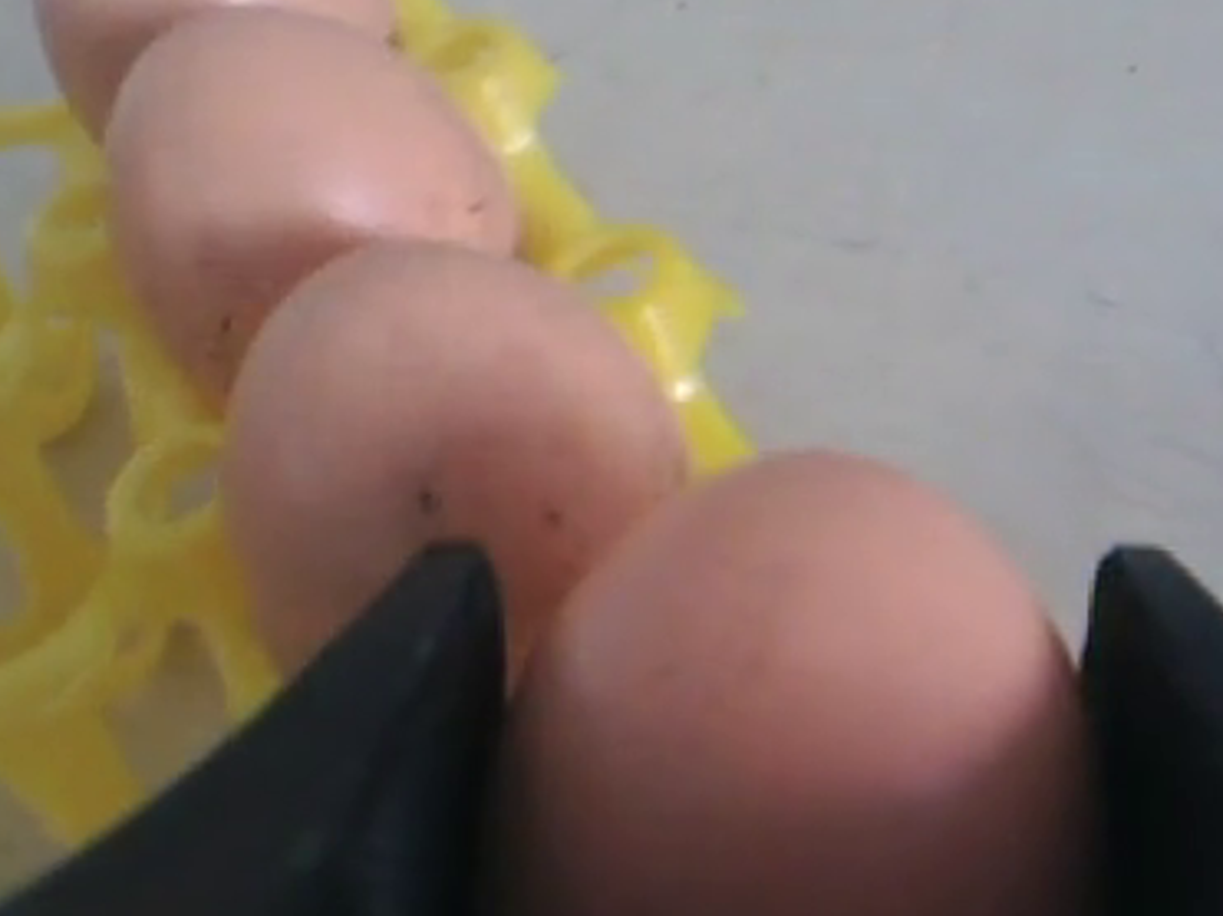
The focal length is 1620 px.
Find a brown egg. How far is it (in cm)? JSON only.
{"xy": [792, 858], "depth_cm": 8.8}
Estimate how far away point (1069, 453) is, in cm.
20.1
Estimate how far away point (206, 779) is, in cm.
8.4
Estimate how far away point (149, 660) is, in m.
0.177
